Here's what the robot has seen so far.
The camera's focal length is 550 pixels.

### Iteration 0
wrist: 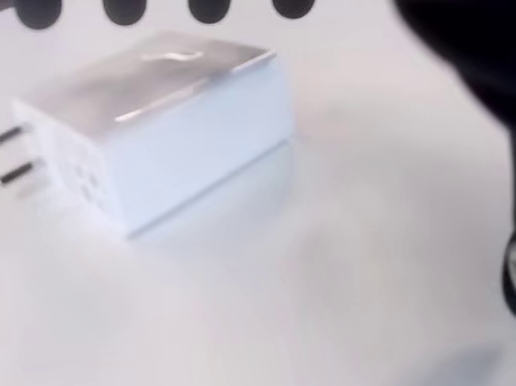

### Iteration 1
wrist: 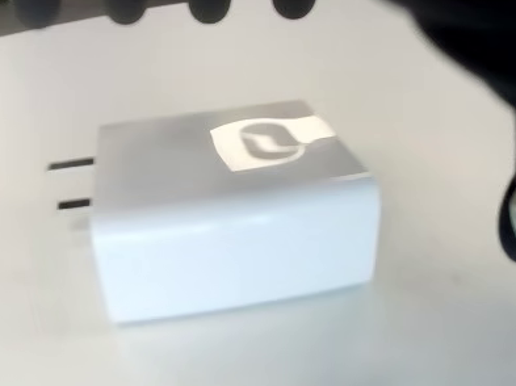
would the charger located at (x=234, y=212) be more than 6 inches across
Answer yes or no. No
